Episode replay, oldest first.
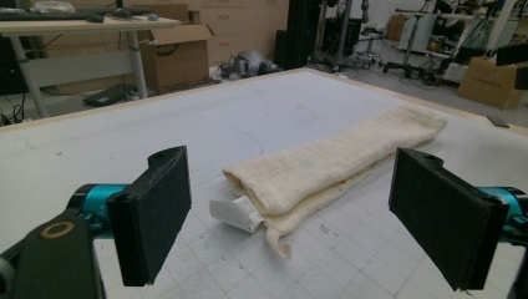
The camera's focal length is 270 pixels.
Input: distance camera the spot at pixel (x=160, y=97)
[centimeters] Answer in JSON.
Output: {"answer_cm": 44.8}
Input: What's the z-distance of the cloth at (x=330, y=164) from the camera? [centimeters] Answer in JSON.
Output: {"answer_cm": 25.8}
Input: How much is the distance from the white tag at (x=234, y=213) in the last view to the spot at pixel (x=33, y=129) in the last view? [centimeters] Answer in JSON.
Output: {"answer_cm": 30.9}
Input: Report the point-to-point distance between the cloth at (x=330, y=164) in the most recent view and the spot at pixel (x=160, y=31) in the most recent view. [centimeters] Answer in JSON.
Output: {"answer_cm": 221.5}
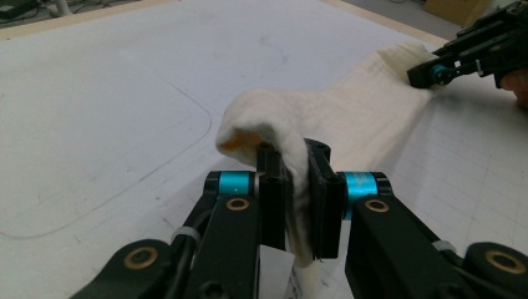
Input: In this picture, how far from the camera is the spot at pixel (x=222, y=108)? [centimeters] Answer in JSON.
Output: {"answer_cm": 22.6}
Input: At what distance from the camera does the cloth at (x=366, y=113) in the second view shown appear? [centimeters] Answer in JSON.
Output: {"answer_cm": 22.4}
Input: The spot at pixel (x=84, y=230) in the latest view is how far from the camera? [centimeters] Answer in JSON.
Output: {"answer_cm": 14.4}
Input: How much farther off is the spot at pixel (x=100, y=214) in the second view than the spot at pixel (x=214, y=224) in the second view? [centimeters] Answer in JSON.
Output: {"answer_cm": 8.9}
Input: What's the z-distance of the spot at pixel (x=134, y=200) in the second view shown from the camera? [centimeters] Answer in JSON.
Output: {"answer_cm": 16.0}
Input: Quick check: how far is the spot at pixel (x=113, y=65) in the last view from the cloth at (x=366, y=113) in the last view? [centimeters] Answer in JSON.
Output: {"answer_cm": 23.2}
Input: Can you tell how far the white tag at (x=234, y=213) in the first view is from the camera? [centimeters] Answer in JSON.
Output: {"answer_cm": 19.6}
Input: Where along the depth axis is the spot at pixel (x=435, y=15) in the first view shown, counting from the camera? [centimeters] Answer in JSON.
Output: {"answer_cm": 361.3}
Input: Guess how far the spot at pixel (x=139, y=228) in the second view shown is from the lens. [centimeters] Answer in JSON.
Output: {"answer_cm": 14.9}
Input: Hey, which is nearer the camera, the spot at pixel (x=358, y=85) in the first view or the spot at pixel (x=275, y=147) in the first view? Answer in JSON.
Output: {"answer": "spot at pixel (x=275, y=147) in the first view"}
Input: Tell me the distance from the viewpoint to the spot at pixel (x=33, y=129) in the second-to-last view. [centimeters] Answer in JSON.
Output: {"answer_cm": 33.5}
